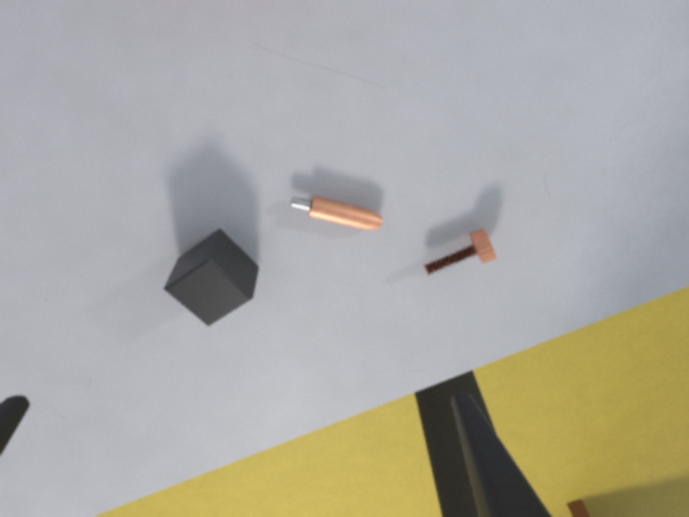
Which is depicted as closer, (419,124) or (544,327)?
(419,124)

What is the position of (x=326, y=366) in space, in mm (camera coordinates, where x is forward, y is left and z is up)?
(320, 13, -77)

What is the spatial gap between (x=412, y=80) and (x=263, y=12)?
7.4 cm

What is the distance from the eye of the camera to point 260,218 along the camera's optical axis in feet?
0.831

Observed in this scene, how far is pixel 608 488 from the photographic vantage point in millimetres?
1623

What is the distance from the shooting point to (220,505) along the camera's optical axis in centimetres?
156.5

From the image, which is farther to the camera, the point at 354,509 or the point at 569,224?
the point at 354,509

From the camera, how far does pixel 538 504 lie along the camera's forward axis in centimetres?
8.6

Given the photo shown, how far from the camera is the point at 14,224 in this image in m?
0.248

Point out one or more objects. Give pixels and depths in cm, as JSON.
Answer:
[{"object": "block", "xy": [213, 278], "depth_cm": 23.4}, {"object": "plug", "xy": [339, 213], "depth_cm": 24.1}, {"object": "bolt", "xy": [467, 251], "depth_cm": 25.8}]

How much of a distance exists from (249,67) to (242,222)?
0.083 meters

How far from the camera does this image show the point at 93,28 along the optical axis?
0.199 metres

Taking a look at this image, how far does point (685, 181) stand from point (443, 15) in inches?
6.65

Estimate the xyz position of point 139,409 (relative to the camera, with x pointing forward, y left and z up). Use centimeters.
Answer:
(33.5, 15.3, -11.3)

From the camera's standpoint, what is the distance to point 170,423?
34.5 centimetres

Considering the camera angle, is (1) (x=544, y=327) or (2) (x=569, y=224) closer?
(2) (x=569, y=224)

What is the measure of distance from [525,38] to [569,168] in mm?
76

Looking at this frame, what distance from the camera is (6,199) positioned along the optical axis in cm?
24.0
